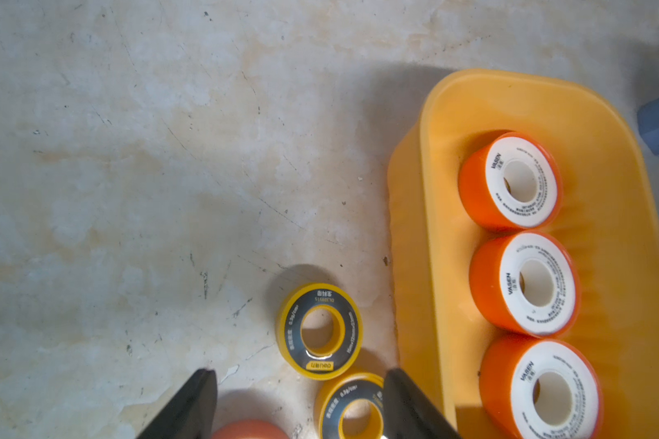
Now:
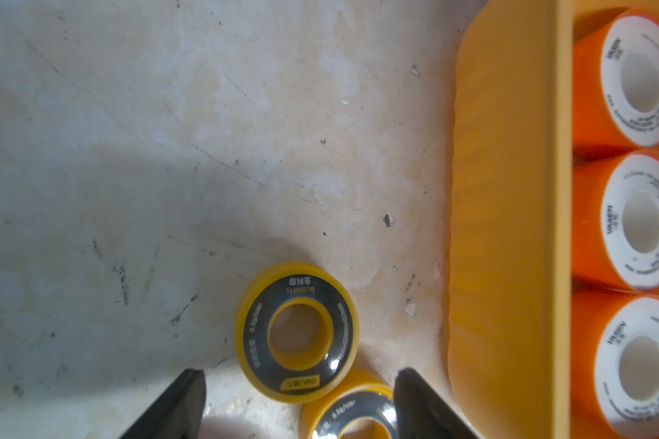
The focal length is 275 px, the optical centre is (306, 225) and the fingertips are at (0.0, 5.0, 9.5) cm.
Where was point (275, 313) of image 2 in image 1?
[307, 313]
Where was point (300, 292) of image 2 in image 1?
[324, 301]
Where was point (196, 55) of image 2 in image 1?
[267, 142]
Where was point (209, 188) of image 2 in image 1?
[267, 227]
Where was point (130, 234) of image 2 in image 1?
[213, 252]
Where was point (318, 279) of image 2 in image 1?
[336, 294]
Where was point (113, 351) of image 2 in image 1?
[193, 330]
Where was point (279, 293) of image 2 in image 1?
[310, 300]
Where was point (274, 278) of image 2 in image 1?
[306, 290]
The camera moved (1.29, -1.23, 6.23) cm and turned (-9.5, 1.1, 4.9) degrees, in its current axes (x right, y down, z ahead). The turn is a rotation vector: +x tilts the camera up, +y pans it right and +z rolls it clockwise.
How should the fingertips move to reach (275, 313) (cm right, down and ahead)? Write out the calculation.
Same point in image 1: (307, 313)
Lens distortion: small
Corrected for the turn = (307, 313) rotated by (9.5, -1.1, -4.9) degrees = (307, 265)
Shift in y = 265 - 313 = -48 px
Pixels from centre = 265 - 225 = 40 px
Depth = (focal length · move down - pixels from centre · move ahead) / shift = (275 · (-1.23) - 40 · 6.23) / (-48) = (-338.25 - 249.2) / (-48) = -587.45 / (-48) = 12.2 cm
Right of the camera ≈ -1.4 cm
Down from the camera ≈ 3.7 cm
From the fingertips = (right, down, depth) - fingertips = (-1.4, 3.7, 12.2) - (0.0, 5.0, 9.5) = (-1.4, -1.3, 2.7) cm
Is that point where the fingertips would close? no
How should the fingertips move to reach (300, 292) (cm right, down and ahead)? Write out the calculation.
Same point in image 1: (324, 301)
Lens distortion: small
Corrected for the turn = (324, 301) rotated by (9.5, -1.1, -4.9) degrees = (323, 252)
Shift in y = 252 - 292 = -40 px
Pixels from centre = 252 - 225 = 27 px
Depth = (focal length · move down - pixels from centre · move ahead) / shift = (275 · (-1.23) - 27 · 6.23) / (-40) = (-338.25 - 168.21) / (-40) = -506.46 / (-40) = 12.7 cm
Right of the camera ≈ -0.3 cm
Down from the camera ≈ 2.9 cm
From the fingertips = (right, down, depth) - fingertips = (-0.3, 2.9, 12.7) - (0.0, 5.0, 9.5) = (-0.3, -2.1, 3.2) cm
Is that point where the fingertips would close? no
